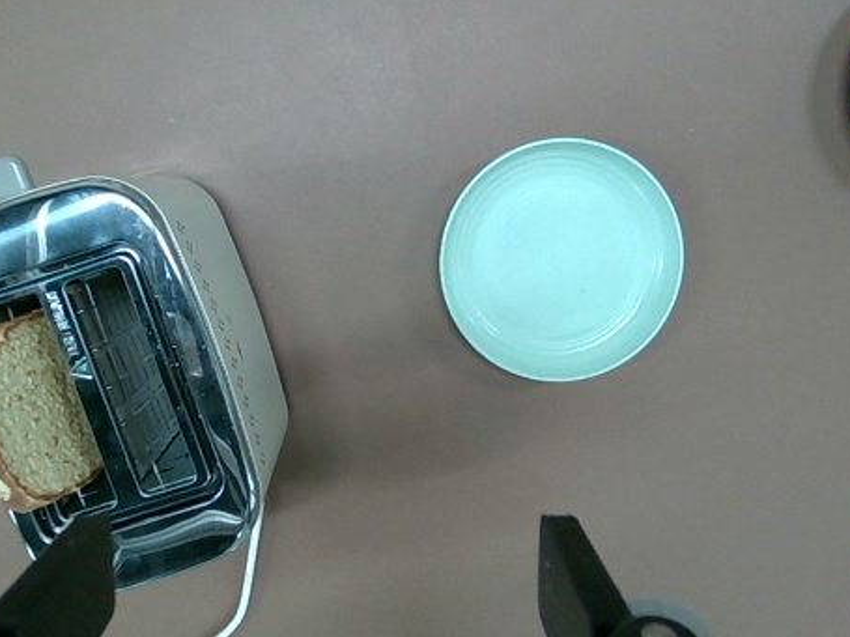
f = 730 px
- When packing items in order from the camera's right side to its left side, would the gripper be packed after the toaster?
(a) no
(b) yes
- (a) no
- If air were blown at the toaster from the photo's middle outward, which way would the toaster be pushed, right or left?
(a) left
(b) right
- (a) left
